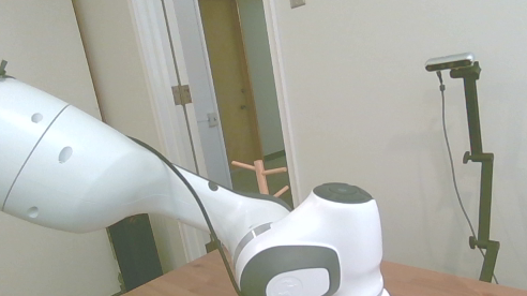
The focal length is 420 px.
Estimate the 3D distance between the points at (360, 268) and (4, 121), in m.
0.36
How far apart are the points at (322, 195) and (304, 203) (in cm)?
2.4
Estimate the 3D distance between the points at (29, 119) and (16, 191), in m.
0.06
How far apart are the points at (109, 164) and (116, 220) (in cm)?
6.8
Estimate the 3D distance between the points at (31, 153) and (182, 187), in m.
0.17
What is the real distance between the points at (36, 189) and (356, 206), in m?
0.29
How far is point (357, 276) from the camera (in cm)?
48.3
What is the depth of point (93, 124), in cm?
37.5
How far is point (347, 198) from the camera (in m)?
0.46
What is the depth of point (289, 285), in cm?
44.5
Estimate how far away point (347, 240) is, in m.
0.47
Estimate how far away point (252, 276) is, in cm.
44.0
